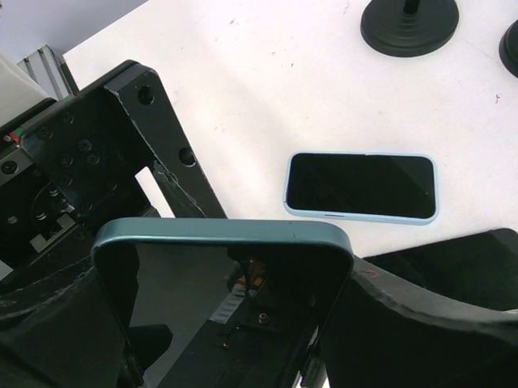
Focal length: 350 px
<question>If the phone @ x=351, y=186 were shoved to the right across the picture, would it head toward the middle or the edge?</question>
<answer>the edge</answer>
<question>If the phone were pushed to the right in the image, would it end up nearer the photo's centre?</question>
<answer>no</answer>
